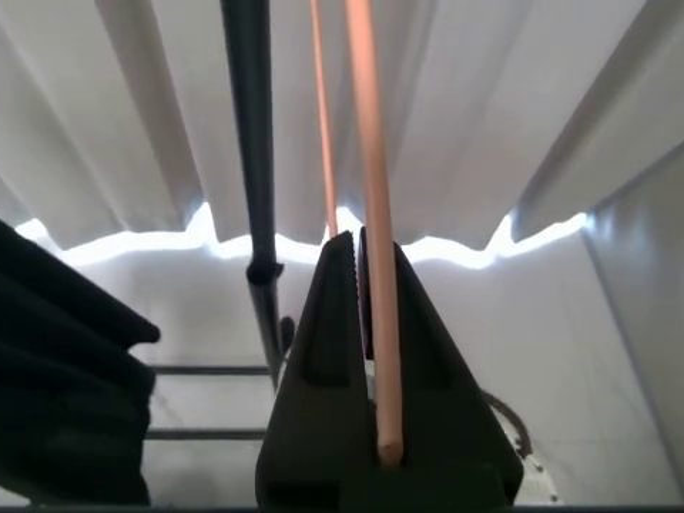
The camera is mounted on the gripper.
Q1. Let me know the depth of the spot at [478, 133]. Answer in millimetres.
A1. 952 millimetres

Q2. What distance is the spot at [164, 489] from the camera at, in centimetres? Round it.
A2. 98 centimetres

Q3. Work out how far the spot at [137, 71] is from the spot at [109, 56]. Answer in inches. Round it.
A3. 2 inches

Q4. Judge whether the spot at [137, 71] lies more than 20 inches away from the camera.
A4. Yes

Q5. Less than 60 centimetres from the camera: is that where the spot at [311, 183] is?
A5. No

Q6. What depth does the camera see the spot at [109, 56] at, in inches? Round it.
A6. 29 inches

